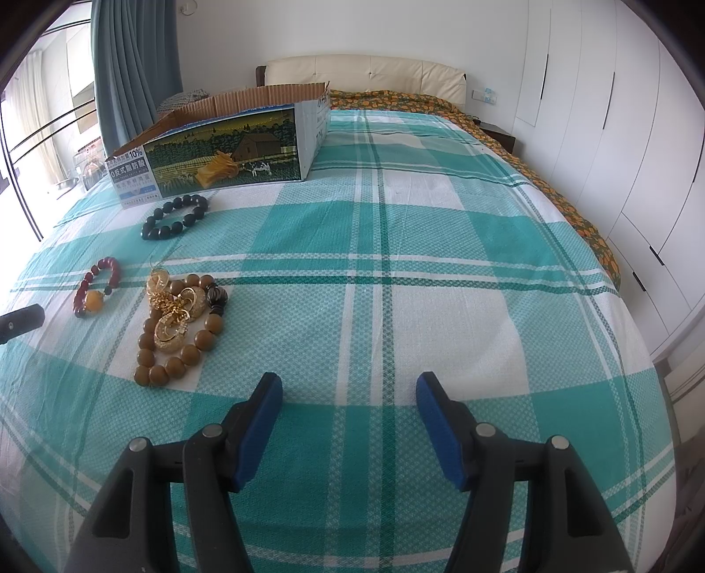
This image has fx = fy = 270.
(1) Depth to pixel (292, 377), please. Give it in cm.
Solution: 12.6 cm
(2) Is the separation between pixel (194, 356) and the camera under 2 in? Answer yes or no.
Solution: no
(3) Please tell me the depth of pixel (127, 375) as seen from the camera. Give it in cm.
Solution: 12.1 cm
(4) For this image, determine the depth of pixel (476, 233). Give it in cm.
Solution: 20.0 cm
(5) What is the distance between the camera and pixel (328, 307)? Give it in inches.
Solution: 6.0 in
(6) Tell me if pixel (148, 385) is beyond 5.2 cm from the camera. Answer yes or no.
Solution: yes
